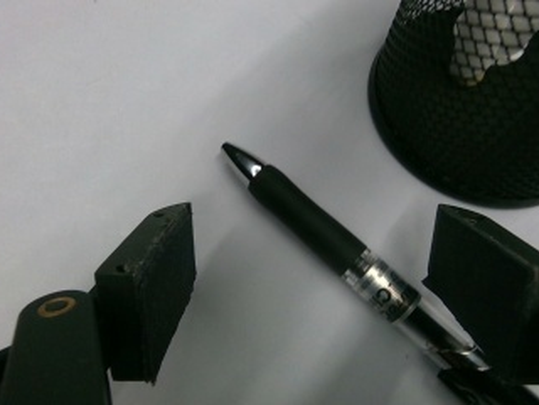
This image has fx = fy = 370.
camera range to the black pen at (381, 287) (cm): 10
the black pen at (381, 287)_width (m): 0.01
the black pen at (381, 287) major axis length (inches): 4
